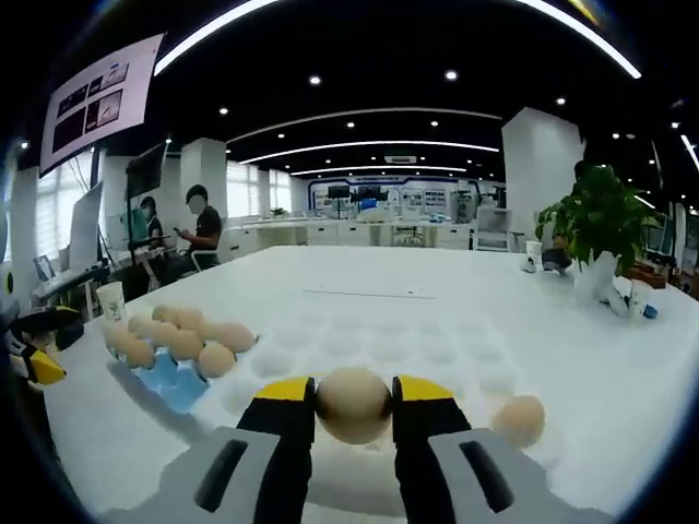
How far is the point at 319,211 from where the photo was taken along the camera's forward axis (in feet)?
19.771

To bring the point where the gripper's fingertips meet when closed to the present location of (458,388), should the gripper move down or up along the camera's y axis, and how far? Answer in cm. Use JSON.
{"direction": "down", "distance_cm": 4.5}

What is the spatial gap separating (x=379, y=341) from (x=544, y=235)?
0.678 m

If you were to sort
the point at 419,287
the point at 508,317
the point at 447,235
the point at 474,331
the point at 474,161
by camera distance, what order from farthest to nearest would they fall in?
the point at 474,161
the point at 447,235
the point at 419,287
the point at 508,317
the point at 474,331

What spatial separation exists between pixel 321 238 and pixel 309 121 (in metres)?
2.847

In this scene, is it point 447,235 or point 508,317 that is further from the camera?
point 447,235

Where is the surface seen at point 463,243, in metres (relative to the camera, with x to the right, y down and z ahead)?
(1.298, -0.317, 2.491)

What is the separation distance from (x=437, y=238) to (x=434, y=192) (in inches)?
131.69

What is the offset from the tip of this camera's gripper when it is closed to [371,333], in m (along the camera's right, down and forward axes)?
(0.010, 0.019, 0.138)

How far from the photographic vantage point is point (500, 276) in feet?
1.819

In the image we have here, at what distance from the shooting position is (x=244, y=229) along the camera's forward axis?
3.101m

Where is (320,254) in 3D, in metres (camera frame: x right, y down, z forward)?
(-0.130, -0.063, 0.905)

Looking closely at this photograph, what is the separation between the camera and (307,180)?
5.903 m

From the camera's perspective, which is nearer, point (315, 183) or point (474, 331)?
point (474, 331)

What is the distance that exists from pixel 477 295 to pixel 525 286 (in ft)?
0.577

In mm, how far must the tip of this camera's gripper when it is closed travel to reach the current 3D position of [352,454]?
86

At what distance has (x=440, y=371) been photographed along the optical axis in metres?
0.191

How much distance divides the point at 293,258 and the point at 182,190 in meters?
4.344

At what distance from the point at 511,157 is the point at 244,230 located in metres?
4.426

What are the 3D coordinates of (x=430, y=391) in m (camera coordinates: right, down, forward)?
(0.033, 0.051, 0.085)

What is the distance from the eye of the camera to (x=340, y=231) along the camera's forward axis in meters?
2.761

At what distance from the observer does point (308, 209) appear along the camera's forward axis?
604.1 cm

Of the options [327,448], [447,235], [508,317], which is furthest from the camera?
[447,235]

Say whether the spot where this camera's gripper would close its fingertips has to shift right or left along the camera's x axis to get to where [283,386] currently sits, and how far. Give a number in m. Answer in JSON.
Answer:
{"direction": "left", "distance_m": 0.042}

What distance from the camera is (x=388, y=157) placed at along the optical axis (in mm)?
5356

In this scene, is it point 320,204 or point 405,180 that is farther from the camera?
point 320,204

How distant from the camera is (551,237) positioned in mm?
527
